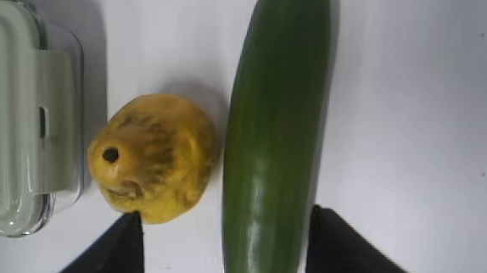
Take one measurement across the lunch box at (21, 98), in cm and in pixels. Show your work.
True size ≈ 13.7 cm
Edge pixels: (21, 1), (21, 236)
Size in pixels = 236 - 1 = 235 px
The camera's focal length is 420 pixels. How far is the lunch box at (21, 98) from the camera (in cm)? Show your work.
Distance from the camera = focal length × true size / size in pixels = 420 × 13.7 / 235 = 24.5 cm
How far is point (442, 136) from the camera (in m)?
0.201
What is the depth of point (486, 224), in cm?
19.7
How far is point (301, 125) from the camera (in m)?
0.200
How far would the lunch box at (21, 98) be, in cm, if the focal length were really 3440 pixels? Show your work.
Distance from the camera = focal length × true size / size in pixels = 3440 × 13.7 / 235 = 200.5 cm
